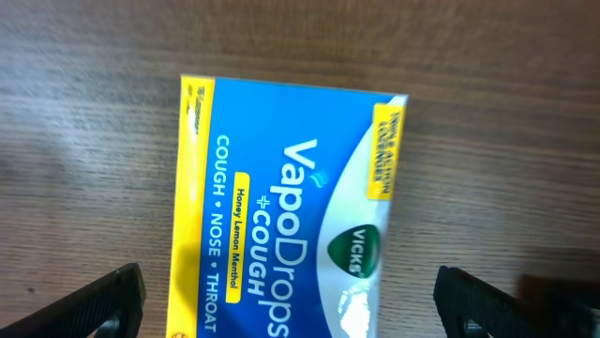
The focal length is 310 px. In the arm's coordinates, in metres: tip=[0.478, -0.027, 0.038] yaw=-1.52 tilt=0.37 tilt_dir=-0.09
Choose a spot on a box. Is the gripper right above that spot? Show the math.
Box: pixel (280, 207)
Spot straight below the gripper: (294, 264)
Error right in the picture ≈ -0.005 m
Error up in the picture ≈ 0.020 m
Picture right, in the arm's axes = (cos(yaw), sin(yaw)) = (cos(-1.52), sin(-1.52)) = (0.051, -0.999)
Picture up, in the arm's axes = (-sin(yaw), cos(yaw)) = (0.999, 0.051)
Move = error right × picture right + error up × picture up = -0.005 × (0.051, -0.999) + 0.020 × (0.999, 0.051) = (0.020, 0.006) m
New position = tip + move = (0.478, -0.027) + (0.020, 0.006) = (0.498, -0.021) m
Distance to move = √(0.020² + 0.006²) = 0.021 m
Lined up (within 0.02 m)? 0.021 ≥ 0.02, so no
